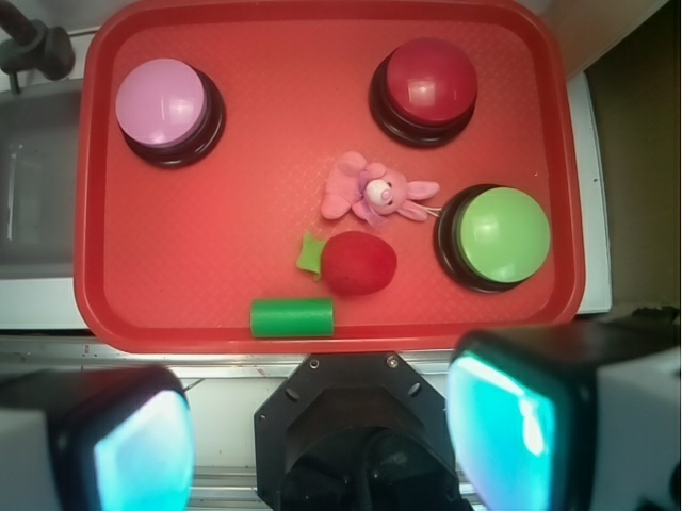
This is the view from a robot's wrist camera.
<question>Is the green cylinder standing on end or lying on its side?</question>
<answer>Lying on its side</answer>
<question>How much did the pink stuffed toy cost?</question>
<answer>Can't tell from the photo</answer>
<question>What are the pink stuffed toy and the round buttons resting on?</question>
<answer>They are resting on a red tray with a raised rim.</answer>
<question>Distance of the point at (380,341) from camera < 30 inches? Return a boolean.</question>
<answer>true</answer>
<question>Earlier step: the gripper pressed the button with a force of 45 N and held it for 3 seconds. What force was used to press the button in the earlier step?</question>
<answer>45 N</answer>
